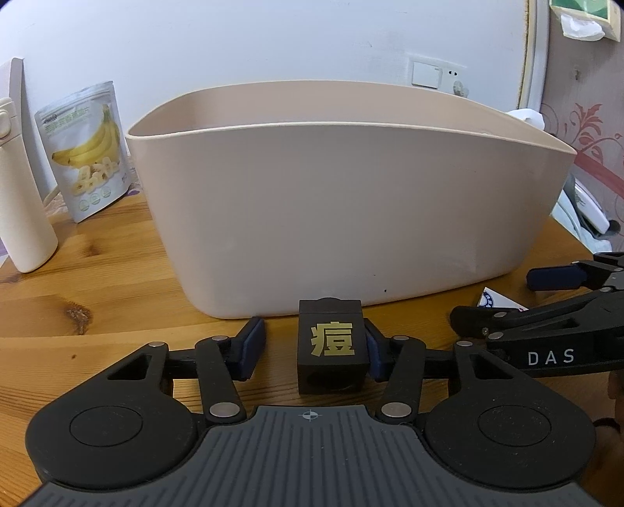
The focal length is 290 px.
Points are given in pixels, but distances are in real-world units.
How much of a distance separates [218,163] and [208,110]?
0.590 feet

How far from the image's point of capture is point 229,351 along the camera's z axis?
0.103m

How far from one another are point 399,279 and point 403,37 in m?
0.540

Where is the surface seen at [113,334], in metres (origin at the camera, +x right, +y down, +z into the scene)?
(-0.131, 0.052, 0.156)

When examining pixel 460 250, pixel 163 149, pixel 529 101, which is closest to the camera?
pixel 163 149

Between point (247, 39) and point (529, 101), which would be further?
point (529, 101)

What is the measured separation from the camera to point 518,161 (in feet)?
0.361

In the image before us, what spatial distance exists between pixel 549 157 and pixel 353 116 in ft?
0.665

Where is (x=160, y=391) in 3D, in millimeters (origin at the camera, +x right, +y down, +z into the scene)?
(-40, 36, 64)

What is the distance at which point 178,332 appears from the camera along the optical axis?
0.162 metres

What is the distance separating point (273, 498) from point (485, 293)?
18.1 cm

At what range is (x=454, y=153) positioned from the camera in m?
0.104

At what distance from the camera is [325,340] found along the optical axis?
0.121 meters

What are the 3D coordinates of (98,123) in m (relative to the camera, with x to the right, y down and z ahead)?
(-0.255, -0.159, 0.253)

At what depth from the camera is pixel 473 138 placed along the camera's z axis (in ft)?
0.325

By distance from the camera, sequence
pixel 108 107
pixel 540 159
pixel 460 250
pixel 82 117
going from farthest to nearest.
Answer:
1. pixel 108 107
2. pixel 82 117
3. pixel 460 250
4. pixel 540 159

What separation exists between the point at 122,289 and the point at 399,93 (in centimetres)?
31.9

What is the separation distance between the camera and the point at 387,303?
0.603 feet

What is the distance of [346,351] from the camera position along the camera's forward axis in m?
0.116

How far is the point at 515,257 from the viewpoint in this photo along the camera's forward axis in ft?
0.587

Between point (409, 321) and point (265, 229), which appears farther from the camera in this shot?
point (409, 321)

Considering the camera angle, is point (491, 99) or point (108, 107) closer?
point (108, 107)

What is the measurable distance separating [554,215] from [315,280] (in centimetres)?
38.1
